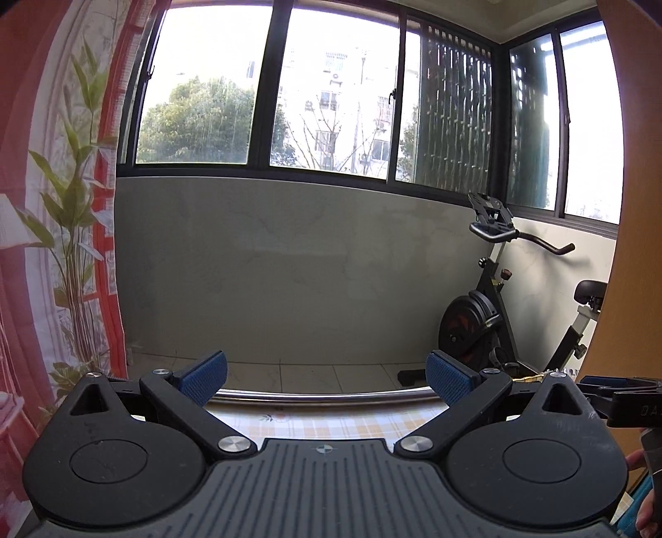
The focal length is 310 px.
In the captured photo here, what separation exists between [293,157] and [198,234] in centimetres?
65.8

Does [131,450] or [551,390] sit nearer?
[131,450]

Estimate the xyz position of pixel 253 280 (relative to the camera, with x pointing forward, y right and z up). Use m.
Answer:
(1.574, -0.374, -0.003)

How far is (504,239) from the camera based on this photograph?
99.8cm

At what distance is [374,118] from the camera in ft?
5.24

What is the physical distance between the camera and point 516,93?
1540mm

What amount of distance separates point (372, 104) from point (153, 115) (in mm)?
1282

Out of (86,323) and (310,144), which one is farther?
(310,144)

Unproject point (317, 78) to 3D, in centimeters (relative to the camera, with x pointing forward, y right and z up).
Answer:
(149.3, -4.7, 114.7)

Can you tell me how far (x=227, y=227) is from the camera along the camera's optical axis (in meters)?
1.49

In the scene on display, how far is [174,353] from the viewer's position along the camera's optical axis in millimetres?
1596

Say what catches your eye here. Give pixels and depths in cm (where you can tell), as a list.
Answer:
- exercise bike (488, 318): 127.8 cm
- tiled floor (306, 376): 161.1 cm
- wooden panel (633, 248)

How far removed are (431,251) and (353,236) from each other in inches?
18.51

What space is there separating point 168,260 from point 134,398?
5.236 feet

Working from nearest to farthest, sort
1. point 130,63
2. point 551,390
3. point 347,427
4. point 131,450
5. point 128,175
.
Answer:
point 131,450
point 551,390
point 347,427
point 130,63
point 128,175

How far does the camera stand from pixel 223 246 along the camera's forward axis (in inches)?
59.37

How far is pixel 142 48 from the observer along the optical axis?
125.9 centimetres

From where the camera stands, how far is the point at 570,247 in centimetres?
100.9
